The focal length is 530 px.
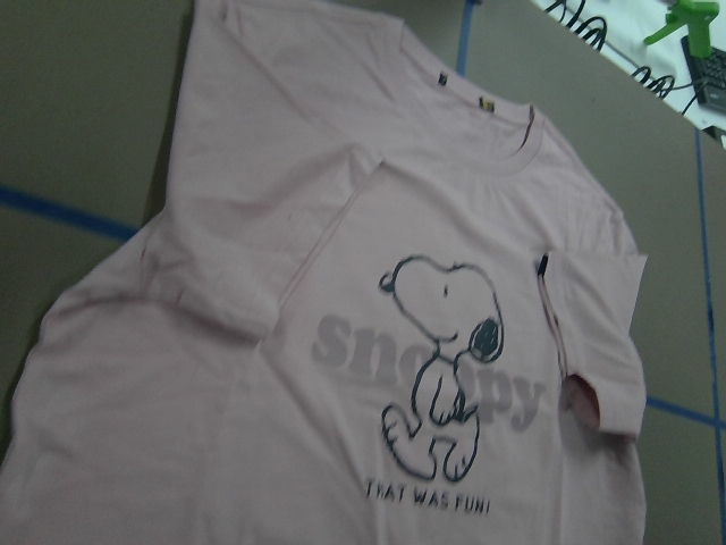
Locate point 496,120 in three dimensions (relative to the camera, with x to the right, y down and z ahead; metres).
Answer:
(0.122, -0.143, 0.487)

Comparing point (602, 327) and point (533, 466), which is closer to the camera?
point (533, 466)

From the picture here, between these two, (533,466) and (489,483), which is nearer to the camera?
(489,483)

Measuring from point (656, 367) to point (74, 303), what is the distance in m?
0.528

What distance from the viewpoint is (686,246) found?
24.69 inches

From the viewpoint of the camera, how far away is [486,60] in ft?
1.648

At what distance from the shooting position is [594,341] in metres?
0.487

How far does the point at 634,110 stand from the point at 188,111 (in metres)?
0.538

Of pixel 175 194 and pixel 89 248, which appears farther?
pixel 175 194

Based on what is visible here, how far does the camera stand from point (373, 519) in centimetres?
33.4

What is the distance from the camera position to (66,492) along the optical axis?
254mm

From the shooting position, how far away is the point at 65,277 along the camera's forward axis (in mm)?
276

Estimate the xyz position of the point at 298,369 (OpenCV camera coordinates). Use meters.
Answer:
(-0.041, 0.059, 0.331)

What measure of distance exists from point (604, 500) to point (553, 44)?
1.499 ft

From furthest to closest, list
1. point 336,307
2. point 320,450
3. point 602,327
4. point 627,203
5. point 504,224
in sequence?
point 627,203 → point 602,327 → point 504,224 → point 336,307 → point 320,450

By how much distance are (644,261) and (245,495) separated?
47.5 cm

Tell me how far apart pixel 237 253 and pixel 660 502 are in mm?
456

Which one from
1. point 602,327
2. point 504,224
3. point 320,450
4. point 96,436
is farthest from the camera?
point 602,327

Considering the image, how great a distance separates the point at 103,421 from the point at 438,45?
39.8 cm

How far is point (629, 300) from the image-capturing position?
21.11 inches

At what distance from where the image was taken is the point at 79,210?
0.938 ft

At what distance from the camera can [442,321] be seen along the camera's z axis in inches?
15.82

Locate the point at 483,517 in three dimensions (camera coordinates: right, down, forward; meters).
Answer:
(0.087, 0.174, 0.381)
